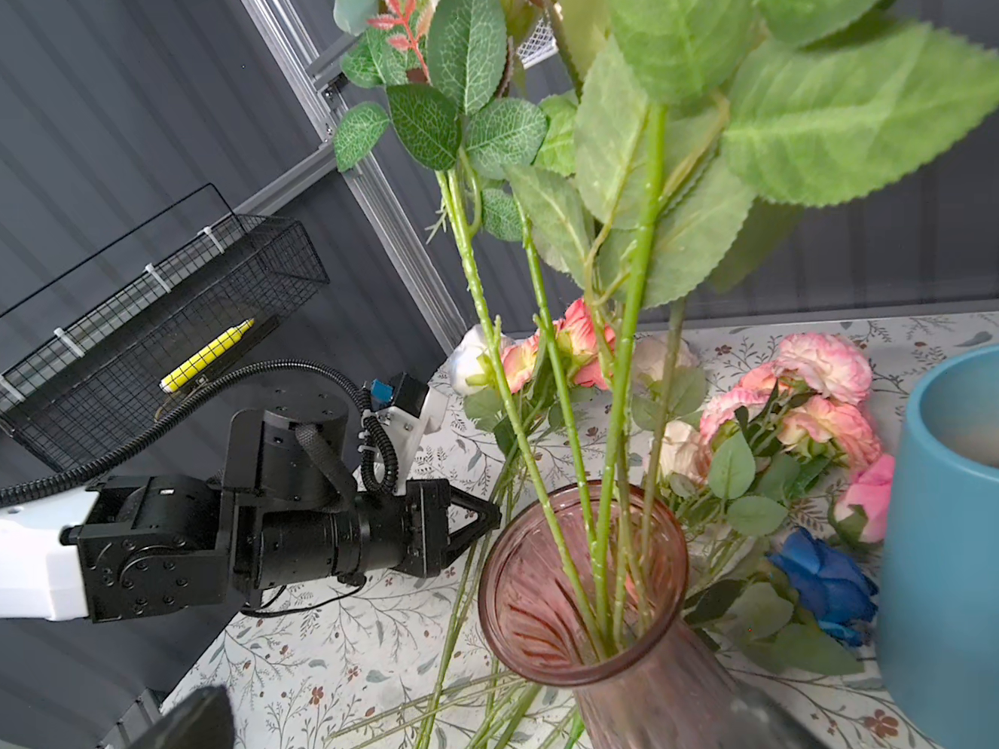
(1) If you extend the line from the dark blue rose at pixel (834, 587) through the vase at pixel (653, 697) beyond the vase at pixel (653, 697), does it keep heading left or right horizontally?
Solution: Left.
(2) Sweeping your eyes across the image from right to left, which do you reach first, the dark blue rose at pixel (834, 587) or the vase at pixel (653, 697)?
Solution: The dark blue rose.
